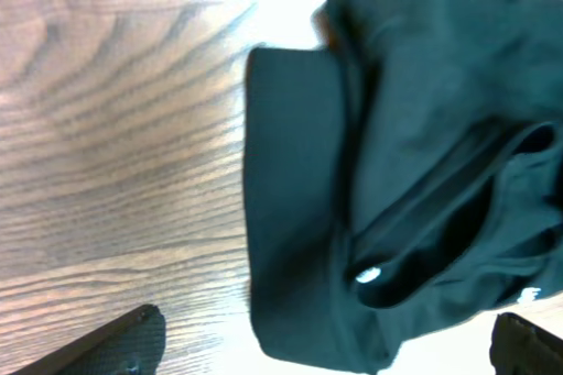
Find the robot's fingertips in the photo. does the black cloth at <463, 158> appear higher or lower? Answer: higher
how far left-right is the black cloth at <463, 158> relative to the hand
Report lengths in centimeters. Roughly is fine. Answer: 7 centimeters right
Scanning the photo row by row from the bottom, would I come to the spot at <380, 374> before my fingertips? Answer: yes
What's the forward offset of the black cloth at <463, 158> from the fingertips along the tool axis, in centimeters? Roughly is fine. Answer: 11 centimeters
